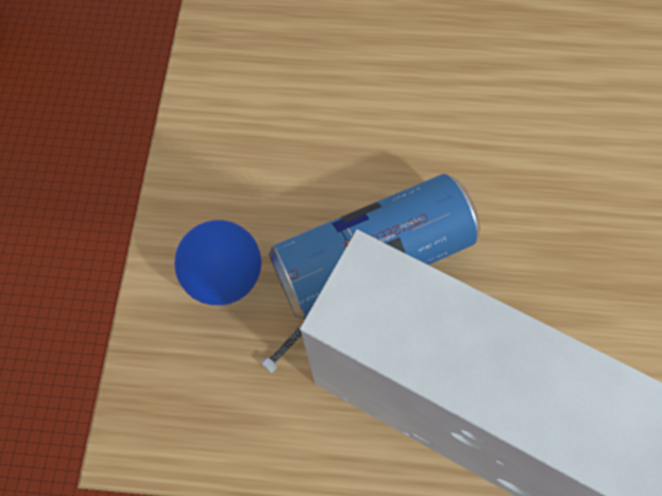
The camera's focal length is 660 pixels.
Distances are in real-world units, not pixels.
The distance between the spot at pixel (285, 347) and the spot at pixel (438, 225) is 0.128 m.
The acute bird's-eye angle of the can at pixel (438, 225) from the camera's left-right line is 24 degrees.
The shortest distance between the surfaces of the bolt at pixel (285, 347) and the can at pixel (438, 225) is 0.007 m.
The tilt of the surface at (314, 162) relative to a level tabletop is 0 degrees.
